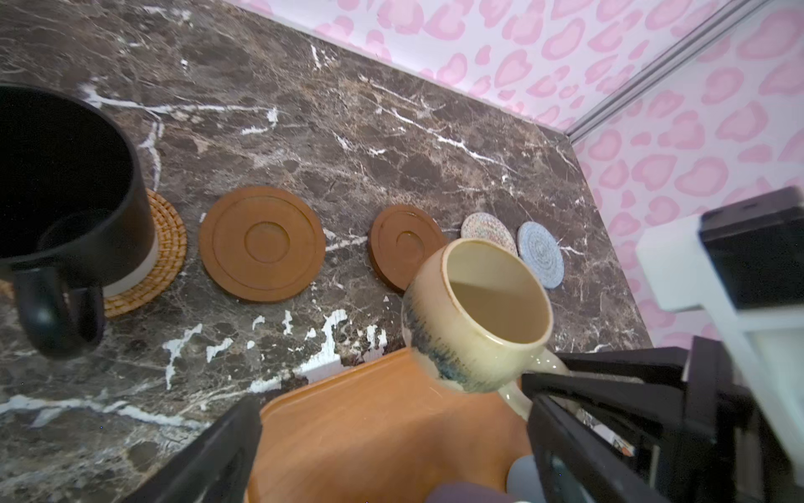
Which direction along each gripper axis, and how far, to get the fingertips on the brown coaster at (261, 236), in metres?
left: 0.121m, down: 0.021m, forward: 0.184m
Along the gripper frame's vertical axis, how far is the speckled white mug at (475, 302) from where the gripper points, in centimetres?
down: 6.3cm
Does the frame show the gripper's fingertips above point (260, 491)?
yes
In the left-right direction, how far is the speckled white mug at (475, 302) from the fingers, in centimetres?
right: 7.7cm
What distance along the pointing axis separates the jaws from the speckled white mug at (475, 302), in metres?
about 0.142m
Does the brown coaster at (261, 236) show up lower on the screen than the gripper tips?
no
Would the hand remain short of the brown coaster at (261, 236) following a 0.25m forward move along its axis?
no
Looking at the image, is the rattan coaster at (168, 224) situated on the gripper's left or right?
left
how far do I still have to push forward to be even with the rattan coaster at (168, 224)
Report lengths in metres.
about 0.163m
